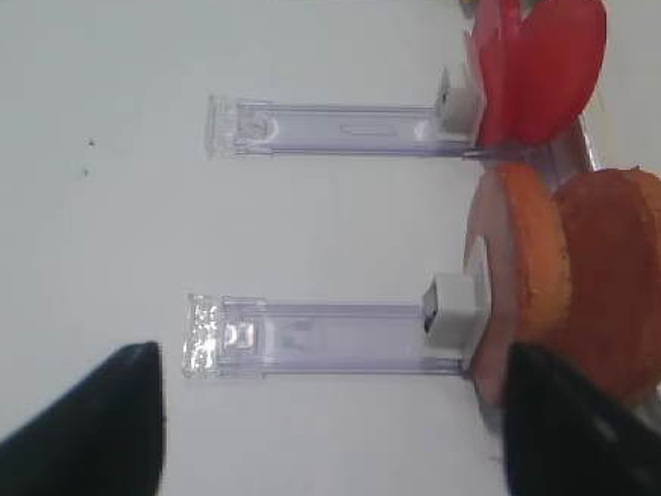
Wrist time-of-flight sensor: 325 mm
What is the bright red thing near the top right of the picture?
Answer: It is a smooth, rounded red object attached to a small white block, though exactly what it is isn't clear.
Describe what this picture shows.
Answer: Two clear plastic strips lie side by side on a white surface, each with a white block at its right end, next to rounded red and orange-brown objects, with blurry dark gripper fingers at the bottom corners.
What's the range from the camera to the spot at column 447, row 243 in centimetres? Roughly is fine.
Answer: About 38 cm.
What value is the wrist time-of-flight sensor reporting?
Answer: The wrist time-of-flight sensor reads 325 mm.
